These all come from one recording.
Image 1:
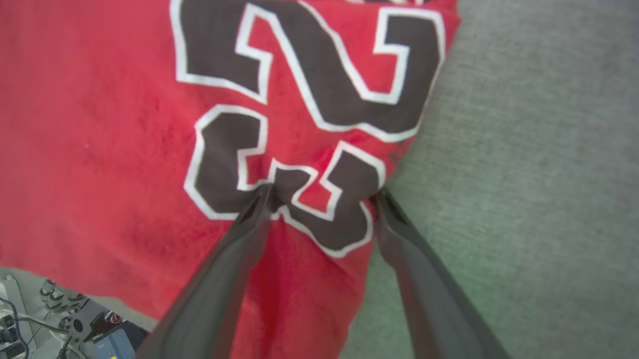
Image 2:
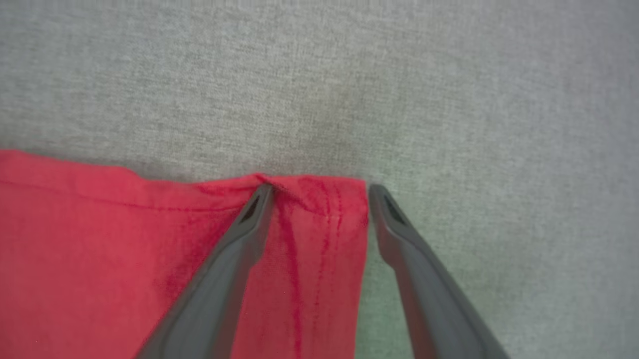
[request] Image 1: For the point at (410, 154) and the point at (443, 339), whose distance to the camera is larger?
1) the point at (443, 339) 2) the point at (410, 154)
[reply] 2
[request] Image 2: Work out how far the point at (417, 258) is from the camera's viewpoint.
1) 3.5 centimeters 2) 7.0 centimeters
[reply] 2
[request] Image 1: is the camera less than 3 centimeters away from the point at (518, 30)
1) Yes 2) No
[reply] 2
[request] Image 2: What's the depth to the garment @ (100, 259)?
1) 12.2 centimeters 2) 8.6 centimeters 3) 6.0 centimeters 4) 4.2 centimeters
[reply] 2
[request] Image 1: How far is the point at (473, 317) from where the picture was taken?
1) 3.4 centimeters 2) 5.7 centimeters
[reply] 2
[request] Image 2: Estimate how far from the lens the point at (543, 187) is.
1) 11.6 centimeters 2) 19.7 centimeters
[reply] 1
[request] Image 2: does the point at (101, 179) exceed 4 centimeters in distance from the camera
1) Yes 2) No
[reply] 1
